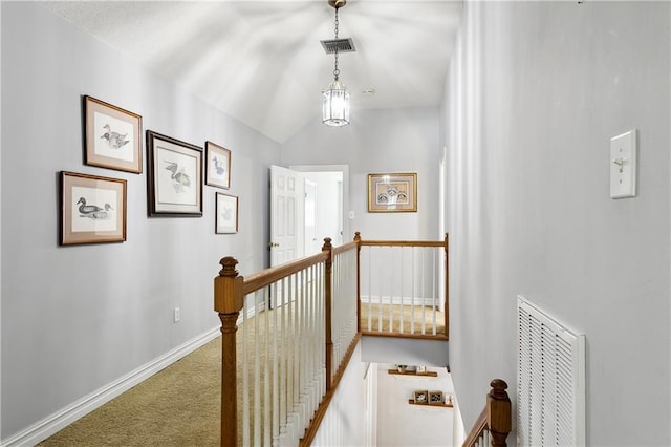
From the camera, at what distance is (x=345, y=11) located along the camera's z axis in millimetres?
3080

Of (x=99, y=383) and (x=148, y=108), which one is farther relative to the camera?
(x=148, y=108)

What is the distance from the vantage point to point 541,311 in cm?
124

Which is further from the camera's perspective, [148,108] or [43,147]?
[148,108]

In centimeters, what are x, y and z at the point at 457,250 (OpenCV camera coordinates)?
(103, 23, 330)

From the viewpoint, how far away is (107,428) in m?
2.22

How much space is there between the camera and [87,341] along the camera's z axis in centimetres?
240

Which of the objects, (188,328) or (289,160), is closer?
(188,328)

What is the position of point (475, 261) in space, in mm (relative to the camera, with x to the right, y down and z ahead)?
(872, 238, 2430)

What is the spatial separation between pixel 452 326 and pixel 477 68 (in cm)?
238

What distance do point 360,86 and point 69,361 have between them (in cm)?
383

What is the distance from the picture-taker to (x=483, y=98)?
7.01 ft

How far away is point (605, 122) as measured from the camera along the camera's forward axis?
2.78 ft

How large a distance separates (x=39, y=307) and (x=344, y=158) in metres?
4.02

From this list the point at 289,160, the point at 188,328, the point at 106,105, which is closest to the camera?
the point at 106,105

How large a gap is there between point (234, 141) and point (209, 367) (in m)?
2.40

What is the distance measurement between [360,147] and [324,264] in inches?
121

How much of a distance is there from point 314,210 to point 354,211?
1.31 meters

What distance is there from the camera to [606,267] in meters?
0.85

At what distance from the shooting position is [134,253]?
281 cm

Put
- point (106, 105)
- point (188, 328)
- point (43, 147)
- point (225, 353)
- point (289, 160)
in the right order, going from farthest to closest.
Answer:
1. point (289, 160)
2. point (188, 328)
3. point (106, 105)
4. point (43, 147)
5. point (225, 353)

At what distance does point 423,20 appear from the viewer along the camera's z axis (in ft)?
10.4

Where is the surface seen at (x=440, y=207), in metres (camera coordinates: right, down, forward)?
(1.34, -0.21, 4.96)
